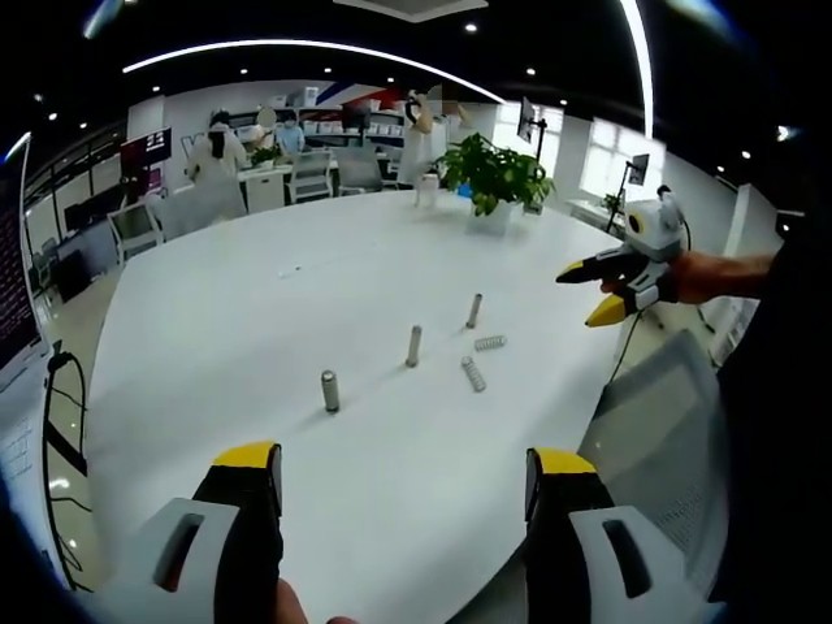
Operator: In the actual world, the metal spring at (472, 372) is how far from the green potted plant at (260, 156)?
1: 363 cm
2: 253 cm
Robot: 1: 363 cm
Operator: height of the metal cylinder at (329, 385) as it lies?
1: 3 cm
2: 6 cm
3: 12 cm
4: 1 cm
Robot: 2: 6 cm
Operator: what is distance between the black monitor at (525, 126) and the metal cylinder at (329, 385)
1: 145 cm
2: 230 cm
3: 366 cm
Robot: 2: 230 cm
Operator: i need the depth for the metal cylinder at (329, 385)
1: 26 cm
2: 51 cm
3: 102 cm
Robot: 1: 26 cm
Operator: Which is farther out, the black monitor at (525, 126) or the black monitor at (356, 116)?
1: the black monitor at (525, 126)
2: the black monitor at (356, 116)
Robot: 2: the black monitor at (356, 116)
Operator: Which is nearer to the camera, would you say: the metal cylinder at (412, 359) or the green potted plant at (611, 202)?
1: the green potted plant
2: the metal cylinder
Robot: 2: the metal cylinder
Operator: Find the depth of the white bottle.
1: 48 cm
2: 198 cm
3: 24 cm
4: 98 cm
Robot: 4: 98 cm
